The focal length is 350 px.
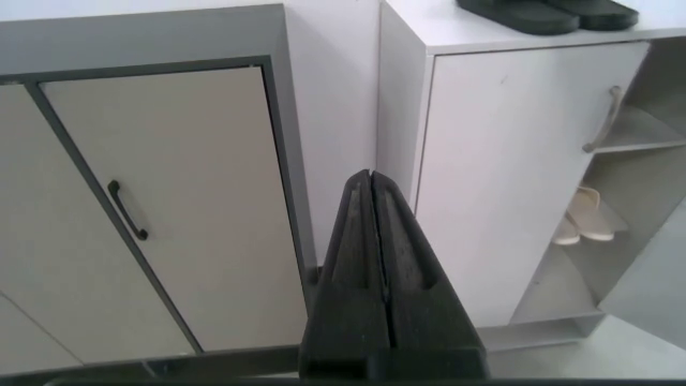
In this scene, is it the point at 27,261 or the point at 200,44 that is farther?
the point at 27,261

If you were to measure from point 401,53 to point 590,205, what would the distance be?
1.805 feet

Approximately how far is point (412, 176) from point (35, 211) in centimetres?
50.7

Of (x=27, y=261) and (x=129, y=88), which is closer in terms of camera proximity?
(x=129, y=88)

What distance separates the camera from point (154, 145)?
41.3 centimetres

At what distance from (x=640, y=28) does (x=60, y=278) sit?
33.50 inches

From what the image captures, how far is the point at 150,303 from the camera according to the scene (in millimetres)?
616

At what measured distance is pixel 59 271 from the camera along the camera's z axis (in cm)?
54.5

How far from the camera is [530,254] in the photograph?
60.6 centimetres

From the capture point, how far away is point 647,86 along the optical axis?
2.094 feet

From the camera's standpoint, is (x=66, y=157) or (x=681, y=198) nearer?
(x=66, y=157)

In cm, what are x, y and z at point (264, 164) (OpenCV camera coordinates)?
(-9.8, -4.3, 44.4)

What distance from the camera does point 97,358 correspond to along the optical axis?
729 mm

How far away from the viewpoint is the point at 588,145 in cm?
45.9

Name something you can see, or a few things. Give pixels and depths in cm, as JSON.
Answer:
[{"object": "door panel", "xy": [515, 160], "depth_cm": 46.9}, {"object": "pale slippers", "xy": [587, 214], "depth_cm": 70.6}]

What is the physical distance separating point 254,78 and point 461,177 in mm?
297

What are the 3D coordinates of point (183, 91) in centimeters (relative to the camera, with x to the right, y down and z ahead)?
(-17.0, -11.5, 37.5)

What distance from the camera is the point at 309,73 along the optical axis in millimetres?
646
